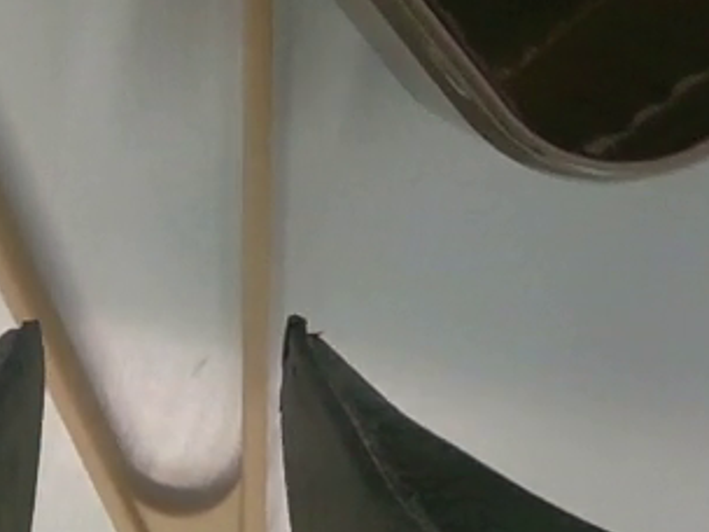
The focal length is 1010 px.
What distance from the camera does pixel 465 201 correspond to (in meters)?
0.185

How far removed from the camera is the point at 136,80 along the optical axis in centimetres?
17.3

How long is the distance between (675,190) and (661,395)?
39 millimetres

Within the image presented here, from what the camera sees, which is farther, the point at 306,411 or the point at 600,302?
the point at 600,302

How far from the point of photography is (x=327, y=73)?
0.176 m

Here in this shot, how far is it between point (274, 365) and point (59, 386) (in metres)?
0.041

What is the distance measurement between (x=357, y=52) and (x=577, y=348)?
0.068 m

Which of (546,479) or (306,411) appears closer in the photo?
(306,411)

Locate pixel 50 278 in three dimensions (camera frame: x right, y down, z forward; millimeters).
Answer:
(-57, 2, 180)

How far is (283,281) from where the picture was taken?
185 mm

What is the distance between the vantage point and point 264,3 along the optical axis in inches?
6.77

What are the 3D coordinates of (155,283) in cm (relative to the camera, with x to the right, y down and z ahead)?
(-3.7, 0.3, 18.3)

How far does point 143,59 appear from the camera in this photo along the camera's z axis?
0.172m

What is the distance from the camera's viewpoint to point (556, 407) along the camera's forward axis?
0.649 ft

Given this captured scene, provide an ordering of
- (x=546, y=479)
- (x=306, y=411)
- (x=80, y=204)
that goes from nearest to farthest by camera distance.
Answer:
1. (x=306, y=411)
2. (x=80, y=204)
3. (x=546, y=479)

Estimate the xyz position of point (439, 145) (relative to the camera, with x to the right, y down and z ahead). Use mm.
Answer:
(14, -21, 182)

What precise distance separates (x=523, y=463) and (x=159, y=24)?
0.348 ft

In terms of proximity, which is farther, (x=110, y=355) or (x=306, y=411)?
(x=110, y=355)

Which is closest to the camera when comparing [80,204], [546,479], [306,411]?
[306,411]

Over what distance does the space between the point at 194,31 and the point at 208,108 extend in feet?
0.045

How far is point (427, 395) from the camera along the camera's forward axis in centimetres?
19.4

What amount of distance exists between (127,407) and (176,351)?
1.5 cm

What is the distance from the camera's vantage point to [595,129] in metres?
0.126
